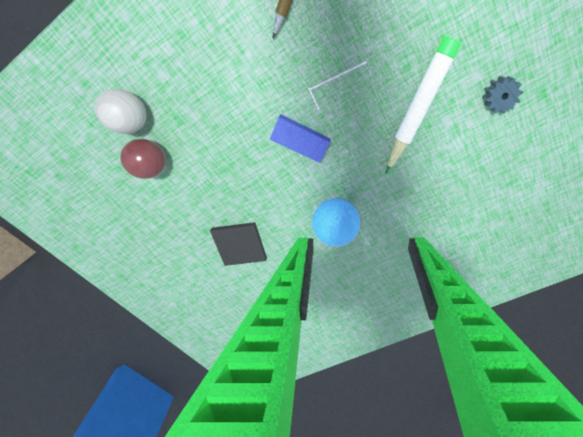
the gear relative to the jaws, all three axes please
(in centimetres) A rough figure will do.

15 centimetres to the right; 2 centimetres up; 22 centimetres forward.

so is the ball at (x=143, y=158) left of the tool tip or what

Yes.

which direction should the robot hand go, and how much, to face the tile at (x=239, y=243) straight on
(in centimetres) A rough figure will do.

14 centimetres to the left; 17 centimetres down.

Would you need to slide right to line up with the ball at (x=120, y=111)?

No.

I want to point straight at the hex key. In my camera view, up or down?

Up.

Depth reading at the ball at (x=120, y=111) (centimetres)? A rough figure will do.

About 31 centimetres.

Along the hand's own axes, what displacement gets it to the marker at (x=424, y=96) (centimetres)? A rough figure will do.

8 centimetres to the right; 2 centimetres up; 22 centimetres forward.

Q: in the gripper's frame, how should the end effector translate to align with point (x=306, y=101) (centimetres)? A rough figure will do.

4 centimetres to the left; 1 centimetre up.

